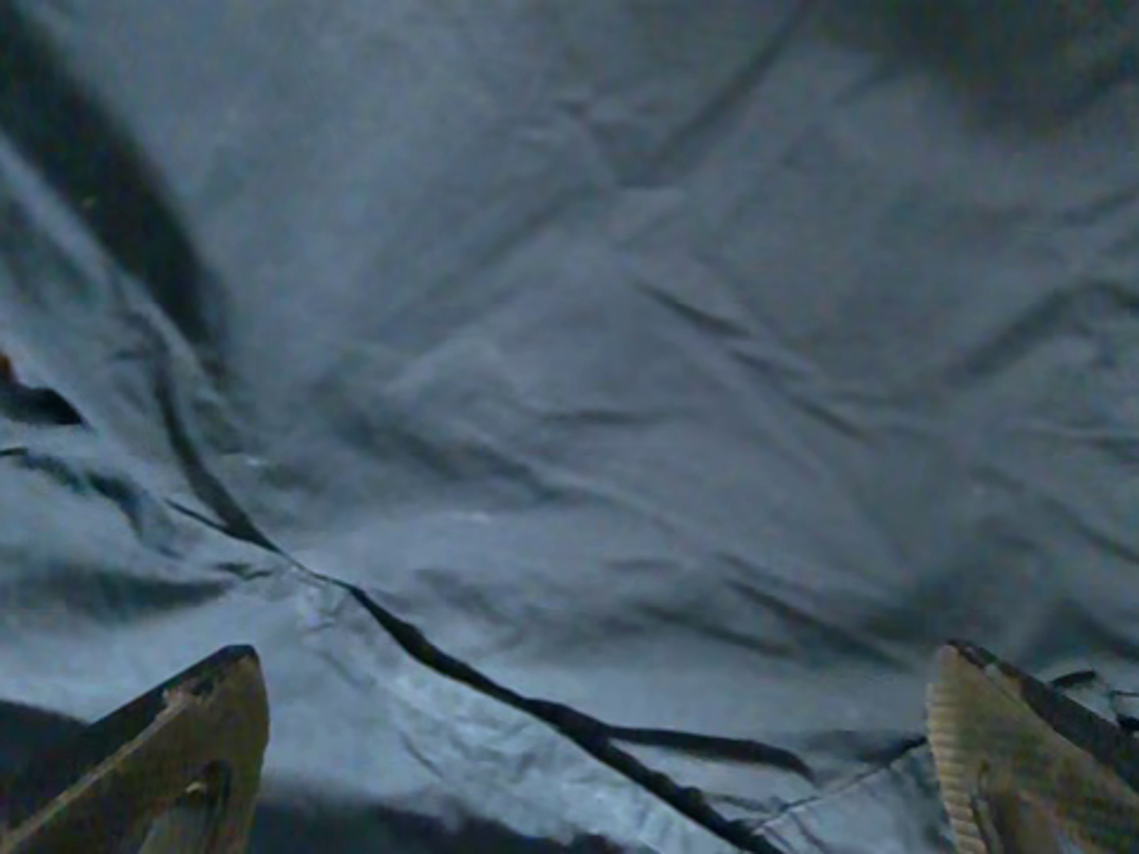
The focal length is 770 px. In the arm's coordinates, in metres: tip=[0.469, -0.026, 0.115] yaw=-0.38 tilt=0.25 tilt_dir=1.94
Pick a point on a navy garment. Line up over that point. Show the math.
Navy garment: at (641, 357)
Spot straight below the gripper: (671, 443)
Error right in the image ≈ -0.009 m
Error up in the image ≈ 0.023 m
Image right, in the arm's axes = (cos(yaw), sin(yaw)) = (cos(-0.38), sin(-0.38)) = (0.929, -0.371)
Image up, in the arm's axes = (-sin(yaw), cos(yaw)) = (0.371, 0.929)
Move = error right × image right + error up × image up = -0.009 × (0.929, -0.371) + 0.023 × (0.371, 0.929) = (0.000, 0.025) m
New position = tip + move = (0.469, -0.026) + (0.000, 0.025) = (0.469, -0.001) m
Distance to move = √(0.000² + 0.025²) = 0.025 m
Lined up to begin with (within 0.02 m)? 0.025 ≥ 0.02, so no
